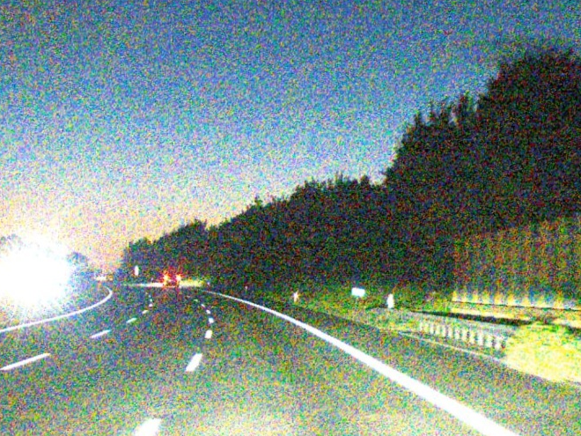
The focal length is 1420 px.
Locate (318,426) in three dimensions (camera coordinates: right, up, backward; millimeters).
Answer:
(326, -2329, -16535)

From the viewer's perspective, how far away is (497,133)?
6240 cm

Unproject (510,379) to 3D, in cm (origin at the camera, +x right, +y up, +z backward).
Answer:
(392, -273, -2514)

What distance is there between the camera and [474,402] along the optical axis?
773 inches

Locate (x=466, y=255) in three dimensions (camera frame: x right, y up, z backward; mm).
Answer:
(6023, -1248, -48733)

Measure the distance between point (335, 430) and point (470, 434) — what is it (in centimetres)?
159

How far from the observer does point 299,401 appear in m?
20.3

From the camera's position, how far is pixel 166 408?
61.4ft

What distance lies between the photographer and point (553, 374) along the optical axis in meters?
25.5

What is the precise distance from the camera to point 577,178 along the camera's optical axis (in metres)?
50.7

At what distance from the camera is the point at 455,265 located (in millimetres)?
50763

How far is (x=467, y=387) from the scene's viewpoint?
75.2 feet

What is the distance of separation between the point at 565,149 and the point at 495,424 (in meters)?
36.1

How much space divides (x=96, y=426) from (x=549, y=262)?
22.4 metres

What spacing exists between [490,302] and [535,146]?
17.4 m

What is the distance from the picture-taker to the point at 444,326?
151ft
